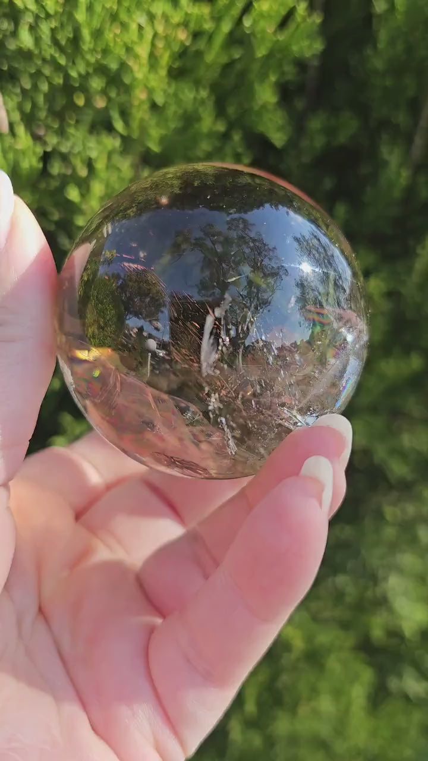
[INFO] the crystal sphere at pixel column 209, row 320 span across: 6.2 centimetres.
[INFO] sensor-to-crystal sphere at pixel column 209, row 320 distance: 17.9 centimetres.
